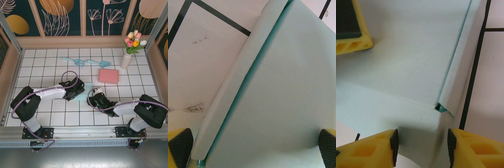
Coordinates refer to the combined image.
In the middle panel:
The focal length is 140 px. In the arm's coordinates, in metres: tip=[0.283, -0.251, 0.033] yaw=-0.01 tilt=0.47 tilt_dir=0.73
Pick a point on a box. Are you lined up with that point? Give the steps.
Box: at (292, 88)
Where the gripper would land: (255, 135)
Gap right in the picture ≈ 0.021 m
Gap up in the picture ≈ 0.033 m
Picture right, in the arm's axes = (cos(yaw), sin(yaw)) = (cos(-0.01), sin(-0.01)) = (1.000, -0.010)
Picture up, in the arm's axes = (-sin(yaw), cos(yaw)) = (0.010, 1.000)
Move = gap right × picture right + gap up × picture up = 0.021 × (1.000, -0.010) + 0.033 × (0.010, 1.000) = (0.021, 0.033) m
Goal = tip + move = (0.283, -0.251) + (0.021, 0.033) = (0.304, -0.218) m
Length of the move = √(0.021² + 0.033²) = 0.039 m
Lined up (within 0.02 m)? 0.039 ≥ 0.02, so no
